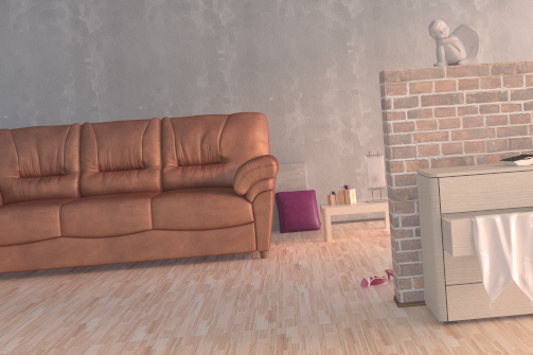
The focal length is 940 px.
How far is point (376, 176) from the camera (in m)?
6.86
